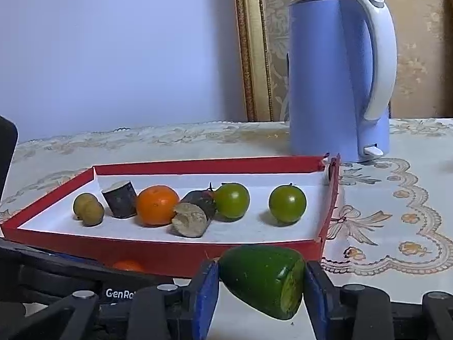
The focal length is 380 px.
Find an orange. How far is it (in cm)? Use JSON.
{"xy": [157, 200], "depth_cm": 36.5}
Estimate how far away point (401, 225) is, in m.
0.327
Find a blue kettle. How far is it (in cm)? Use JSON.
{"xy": [342, 59], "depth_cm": 47.1}
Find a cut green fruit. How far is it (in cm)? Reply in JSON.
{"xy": [265, 276], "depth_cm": 12.7}
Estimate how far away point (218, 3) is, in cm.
105.6
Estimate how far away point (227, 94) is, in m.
1.142
